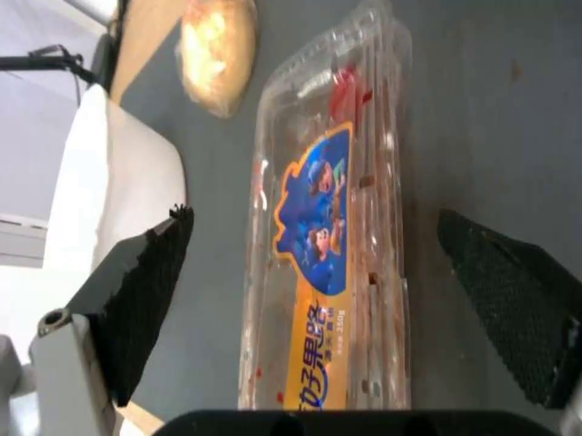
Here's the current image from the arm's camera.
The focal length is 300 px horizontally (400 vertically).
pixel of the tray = (327, 241)
